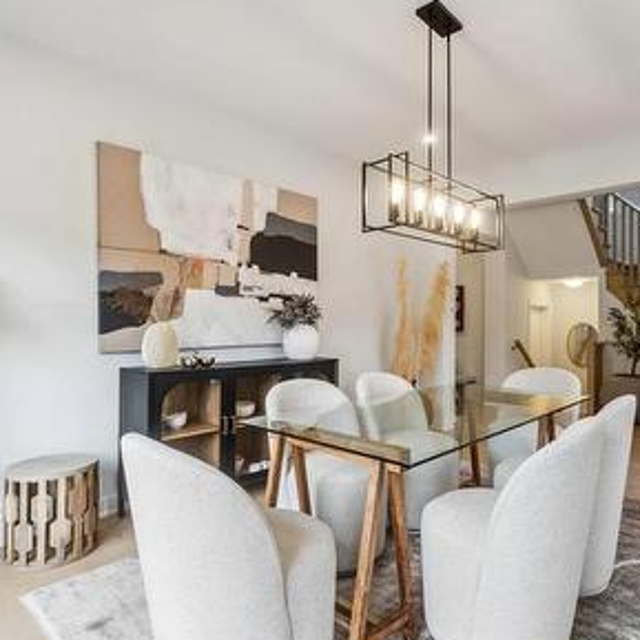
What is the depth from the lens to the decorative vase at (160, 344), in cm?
265.6
